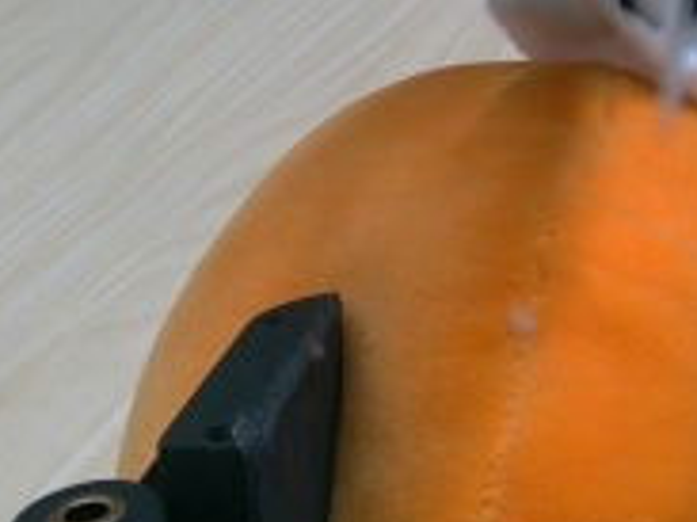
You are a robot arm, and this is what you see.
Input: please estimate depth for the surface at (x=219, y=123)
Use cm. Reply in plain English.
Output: The surface at (x=219, y=123) sits about 30.3 cm away.
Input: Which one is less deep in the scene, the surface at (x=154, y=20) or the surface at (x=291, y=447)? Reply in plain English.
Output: The surface at (x=291, y=447) is closer to the camera.
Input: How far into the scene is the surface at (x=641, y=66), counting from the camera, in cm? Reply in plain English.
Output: Roughly 10.6 cm.
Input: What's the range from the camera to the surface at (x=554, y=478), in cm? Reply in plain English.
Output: It's 7.1 cm away.
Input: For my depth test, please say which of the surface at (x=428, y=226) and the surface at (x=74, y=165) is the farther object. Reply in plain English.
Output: That would be the surface at (x=74, y=165).
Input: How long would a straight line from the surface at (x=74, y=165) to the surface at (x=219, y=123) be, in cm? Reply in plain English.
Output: ~4.9 cm
